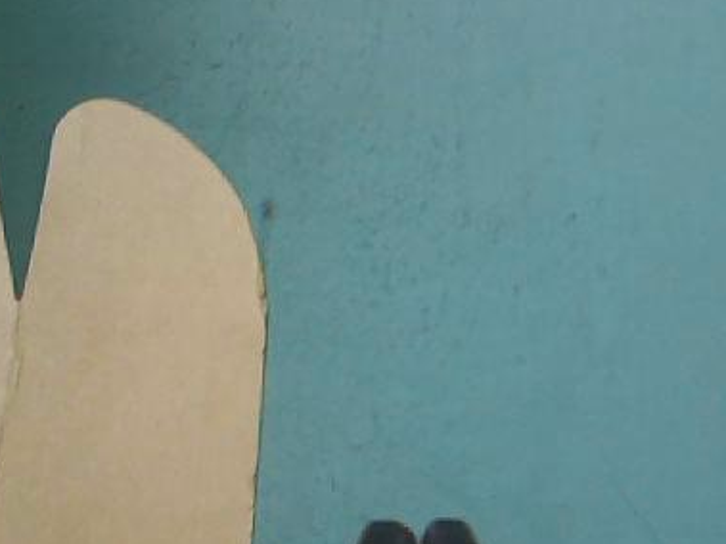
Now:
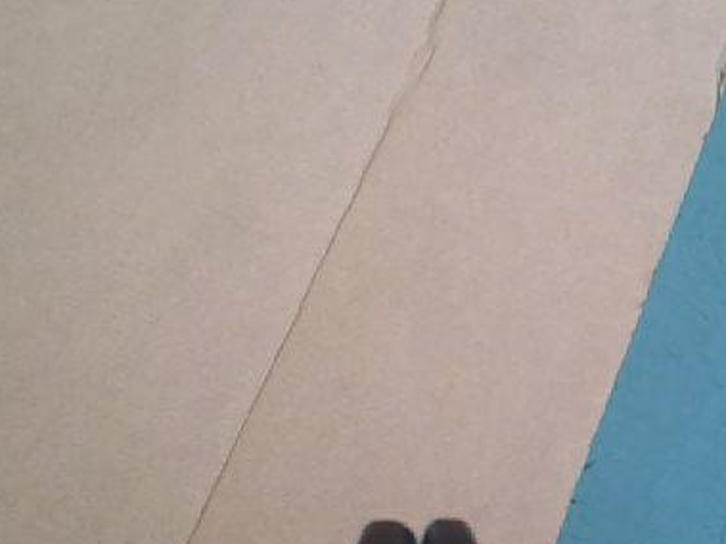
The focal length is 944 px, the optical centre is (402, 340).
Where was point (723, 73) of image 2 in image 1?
[262, 295]
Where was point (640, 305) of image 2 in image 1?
[252, 507]
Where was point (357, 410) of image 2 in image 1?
out of view
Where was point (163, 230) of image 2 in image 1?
out of view
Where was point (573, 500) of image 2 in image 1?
out of view
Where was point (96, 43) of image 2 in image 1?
out of view
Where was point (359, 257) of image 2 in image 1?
out of view
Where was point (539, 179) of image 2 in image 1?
[140, 434]
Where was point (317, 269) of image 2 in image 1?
out of view
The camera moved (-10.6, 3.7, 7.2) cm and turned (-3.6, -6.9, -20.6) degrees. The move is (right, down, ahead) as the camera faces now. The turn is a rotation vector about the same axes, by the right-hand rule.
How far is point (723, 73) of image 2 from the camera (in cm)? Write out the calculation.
In image 1: (262, 295)
Lens distortion: small
Without the rotation = (262, 295) rotated by (3.6, 6.9, 20.6) degrees = (409, 211)
Parallax in x = 409 - 723 = -314 px
Pixels from centre = 409 - 402 = 7 px
Depth = (focal length * move right - pixels from centre * move ahead) / parallax = (944 * (-10.6) - 7 * 7.2) / (-314) = (-10006.4 - 50.4) / (-314) = -10056.8 / (-314) = 32.0 cm
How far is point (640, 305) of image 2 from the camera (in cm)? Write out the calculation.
In image 1: (252, 507)
Lens distortion: small
Without the rotation = (252, 507) rotated by (3.6, 6.9, 20.6) degrees = (328, 404)
Parallax in x = 328 - 640 = -312 px
Pixels from centre = 328 - 402 = -74 px
Depth = (focal length * move right - pixels from centre * move ahead) / parallax = (944 * (-10.6) - (-74) * 7.2) / (-312) = (-10006.4 - (-532.8)) / (-312) = -9473.6 / (-312) = 30.4 cm
